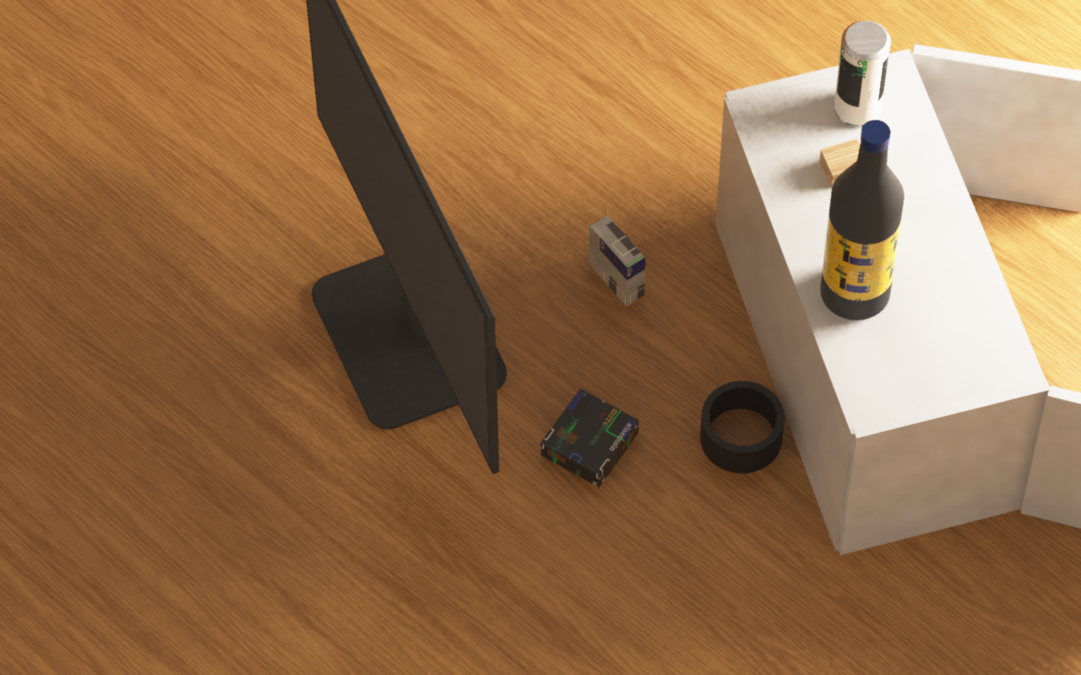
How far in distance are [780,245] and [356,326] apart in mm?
539

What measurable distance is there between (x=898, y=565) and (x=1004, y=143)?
0.521m

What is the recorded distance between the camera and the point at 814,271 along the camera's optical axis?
3.974 meters

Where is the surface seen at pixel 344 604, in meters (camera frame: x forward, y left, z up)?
(4.057, 0.217, -0.296)

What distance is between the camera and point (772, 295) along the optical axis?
4.095 meters

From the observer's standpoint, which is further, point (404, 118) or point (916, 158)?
point (404, 118)

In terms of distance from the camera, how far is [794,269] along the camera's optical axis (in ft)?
13.041

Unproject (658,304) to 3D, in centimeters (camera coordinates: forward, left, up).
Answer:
(426.0, -13.7, 3.9)

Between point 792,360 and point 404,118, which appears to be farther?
point 404,118

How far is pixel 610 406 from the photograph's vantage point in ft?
13.625

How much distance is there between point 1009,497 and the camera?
4.084m

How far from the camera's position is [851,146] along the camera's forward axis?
13.220 feet

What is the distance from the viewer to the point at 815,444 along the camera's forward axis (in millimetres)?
4059

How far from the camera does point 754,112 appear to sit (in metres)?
4.084

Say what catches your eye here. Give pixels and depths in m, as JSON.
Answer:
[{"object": "can", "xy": [861, 72], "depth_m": 3.982}]

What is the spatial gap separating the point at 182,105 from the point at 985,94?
968 mm

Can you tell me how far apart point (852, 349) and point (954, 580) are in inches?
12.67
